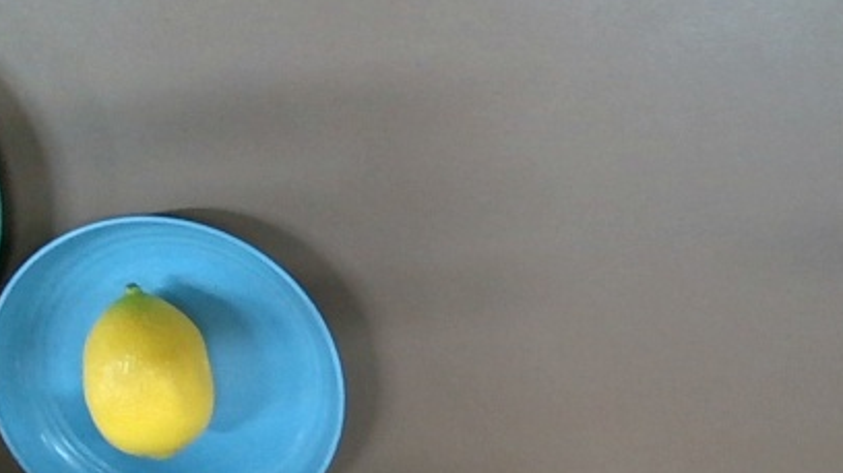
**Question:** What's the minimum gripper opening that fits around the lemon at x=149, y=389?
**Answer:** approximately 7.8 cm

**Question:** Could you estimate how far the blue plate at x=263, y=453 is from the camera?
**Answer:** approximately 46.2 cm

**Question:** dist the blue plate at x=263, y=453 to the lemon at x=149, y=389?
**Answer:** approximately 9.2 cm

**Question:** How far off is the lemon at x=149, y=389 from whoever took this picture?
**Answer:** approximately 39.5 cm

